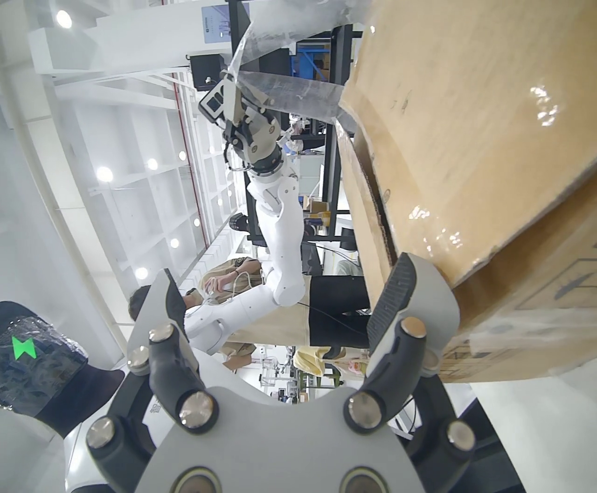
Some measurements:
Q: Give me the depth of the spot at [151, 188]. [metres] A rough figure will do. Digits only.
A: 4.35
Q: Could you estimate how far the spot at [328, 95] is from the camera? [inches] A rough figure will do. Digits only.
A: 12
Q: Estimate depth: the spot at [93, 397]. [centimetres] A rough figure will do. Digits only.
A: 36
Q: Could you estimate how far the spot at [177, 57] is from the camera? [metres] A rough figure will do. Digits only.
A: 2.55
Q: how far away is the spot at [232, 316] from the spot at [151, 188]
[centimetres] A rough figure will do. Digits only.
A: 480
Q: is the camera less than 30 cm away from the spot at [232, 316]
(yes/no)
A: No
